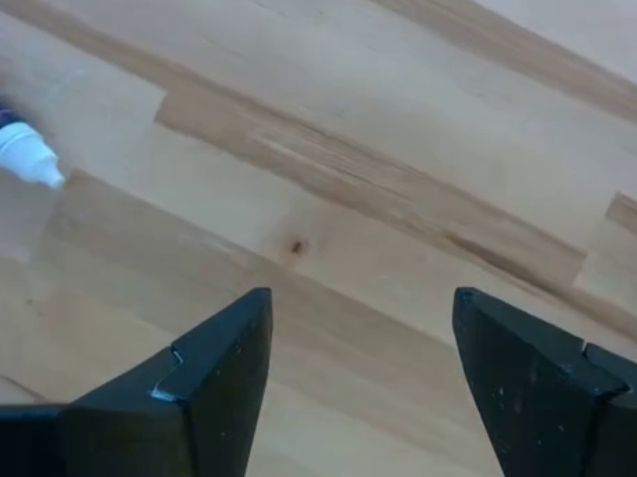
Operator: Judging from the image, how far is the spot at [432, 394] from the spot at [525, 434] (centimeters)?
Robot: 11.5 cm
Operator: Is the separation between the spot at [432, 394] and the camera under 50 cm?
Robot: Yes
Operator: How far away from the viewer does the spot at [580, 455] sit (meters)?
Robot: 0.061 m
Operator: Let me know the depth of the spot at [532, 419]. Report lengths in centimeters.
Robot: 7.3 cm
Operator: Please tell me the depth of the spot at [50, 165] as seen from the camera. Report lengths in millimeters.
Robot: 171 mm
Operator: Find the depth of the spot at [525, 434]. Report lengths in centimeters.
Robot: 7.5 cm
